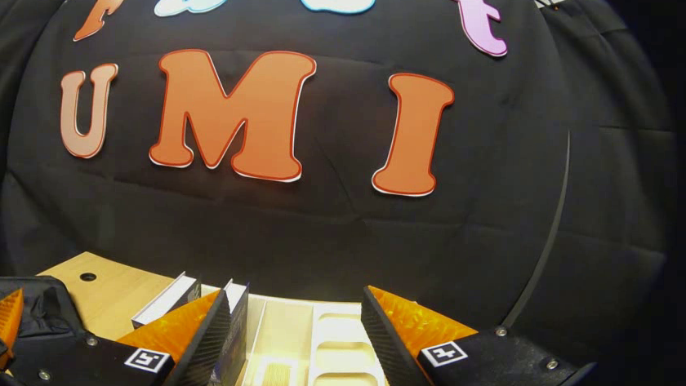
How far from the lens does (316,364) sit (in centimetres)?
27.3

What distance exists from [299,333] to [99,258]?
742 millimetres

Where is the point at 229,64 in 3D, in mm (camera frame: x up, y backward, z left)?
(308, -446, 221)

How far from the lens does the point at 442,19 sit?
47.9 cm

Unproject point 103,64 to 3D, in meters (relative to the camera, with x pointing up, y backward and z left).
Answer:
(0.394, -0.382, 0.603)

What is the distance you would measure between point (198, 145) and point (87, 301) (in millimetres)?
549

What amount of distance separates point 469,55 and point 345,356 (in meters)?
0.73

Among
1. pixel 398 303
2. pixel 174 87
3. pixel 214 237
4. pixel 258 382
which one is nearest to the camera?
pixel 398 303

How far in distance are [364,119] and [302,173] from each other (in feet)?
0.59

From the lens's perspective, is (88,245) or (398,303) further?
(88,245)

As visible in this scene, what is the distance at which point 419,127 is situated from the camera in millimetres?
533

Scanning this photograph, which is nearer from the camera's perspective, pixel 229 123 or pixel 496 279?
pixel 229 123

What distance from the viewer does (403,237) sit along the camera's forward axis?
24.32 inches

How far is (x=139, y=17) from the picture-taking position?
37.5cm

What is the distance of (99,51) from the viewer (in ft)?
1.22

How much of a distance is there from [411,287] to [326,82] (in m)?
0.63

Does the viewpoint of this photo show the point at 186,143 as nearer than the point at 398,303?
No

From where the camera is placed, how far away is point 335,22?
0.45m

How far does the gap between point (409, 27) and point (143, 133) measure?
2.260 ft

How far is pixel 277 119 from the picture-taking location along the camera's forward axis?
1.617 ft

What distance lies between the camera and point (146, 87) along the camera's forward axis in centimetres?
42.9

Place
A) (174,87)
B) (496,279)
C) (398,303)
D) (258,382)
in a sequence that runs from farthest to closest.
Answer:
(496,279) → (174,87) → (258,382) → (398,303)

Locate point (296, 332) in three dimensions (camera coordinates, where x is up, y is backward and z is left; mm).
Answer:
(-283, -401, 68)
